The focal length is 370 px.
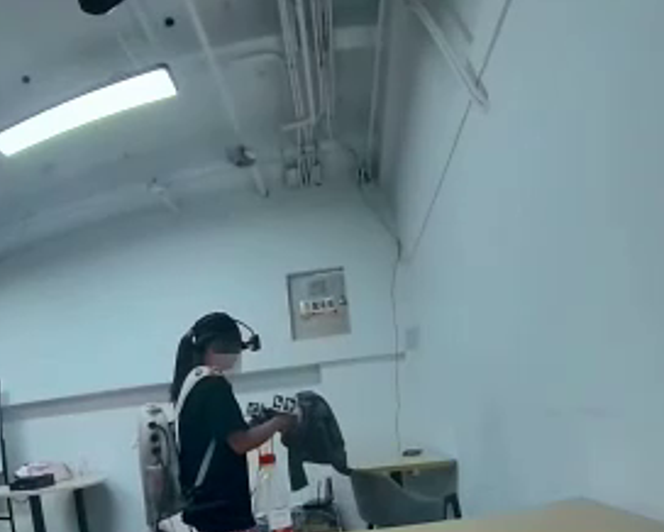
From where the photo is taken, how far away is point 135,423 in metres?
2.714

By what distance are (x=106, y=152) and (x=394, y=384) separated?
3.004 meters

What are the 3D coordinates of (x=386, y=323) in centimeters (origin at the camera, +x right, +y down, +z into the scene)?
(44.0, 44.4, 292.6)

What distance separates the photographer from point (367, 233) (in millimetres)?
3206

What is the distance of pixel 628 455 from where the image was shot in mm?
630

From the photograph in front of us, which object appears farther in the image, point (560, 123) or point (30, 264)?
point (30, 264)

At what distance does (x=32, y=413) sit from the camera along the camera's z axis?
9.012 feet

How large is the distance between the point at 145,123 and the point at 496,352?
2.837m

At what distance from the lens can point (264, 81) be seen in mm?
2640

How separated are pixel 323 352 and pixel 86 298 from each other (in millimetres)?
2242

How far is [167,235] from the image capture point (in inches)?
127.47

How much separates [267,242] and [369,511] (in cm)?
232.7

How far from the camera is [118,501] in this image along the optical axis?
8.108 feet

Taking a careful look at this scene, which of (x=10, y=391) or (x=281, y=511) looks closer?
(x=281, y=511)

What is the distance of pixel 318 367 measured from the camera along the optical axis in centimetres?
283.9

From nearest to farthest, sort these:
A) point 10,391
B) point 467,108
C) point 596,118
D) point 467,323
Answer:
1. point 596,118
2. point 467,108
3. point 467,323
4. point 10,391

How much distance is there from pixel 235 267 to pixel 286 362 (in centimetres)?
92.5

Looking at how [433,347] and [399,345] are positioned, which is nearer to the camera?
[433,347]

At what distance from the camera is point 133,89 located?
1919 millimetres

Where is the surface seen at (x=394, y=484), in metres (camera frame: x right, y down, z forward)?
(0.280, 0.912, 1.368)

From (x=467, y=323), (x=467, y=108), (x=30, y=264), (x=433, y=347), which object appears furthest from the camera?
(x=30, y=264)

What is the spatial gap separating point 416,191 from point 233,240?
5.230 ft

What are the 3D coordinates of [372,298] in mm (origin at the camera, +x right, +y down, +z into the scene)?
(326, 258, 3003)
